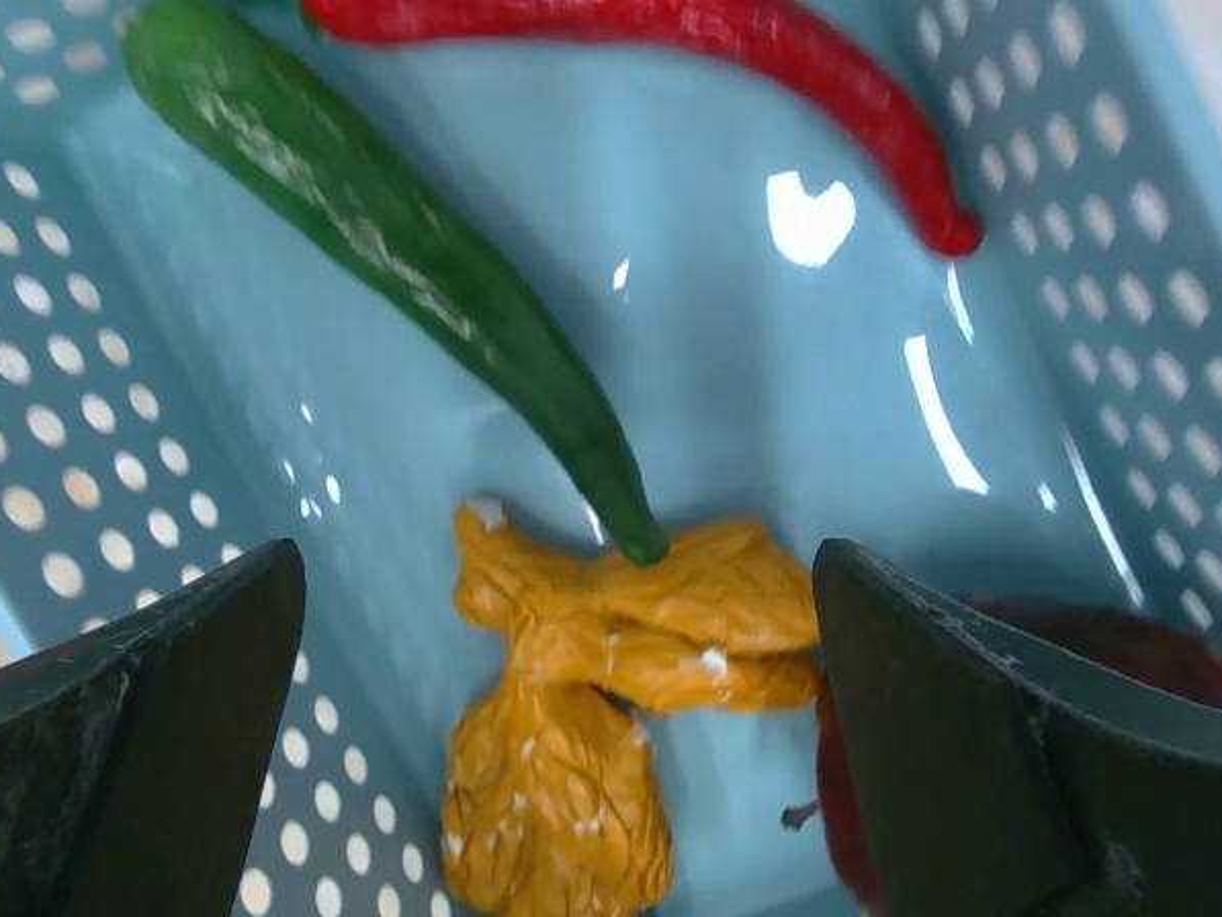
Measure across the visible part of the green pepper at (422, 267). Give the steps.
Physical size ≈ 14.8 cm
Edge pixels: (147, 7), (639, 473)
Apparent size = √((639 − 147)² + (473 − 7)²) = 678 px
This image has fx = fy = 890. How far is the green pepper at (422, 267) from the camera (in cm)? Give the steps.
Distance = focal length × physical size / apparent size = 890 × 14.8 / 678 = 19.4 cm
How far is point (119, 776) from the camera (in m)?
0.086
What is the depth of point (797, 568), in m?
0.205
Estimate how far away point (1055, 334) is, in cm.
18.3
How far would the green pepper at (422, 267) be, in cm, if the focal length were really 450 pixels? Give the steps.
Distance = focal length × physical size / apparent size = 450 × 14.8 / 678 = 9.8 cm
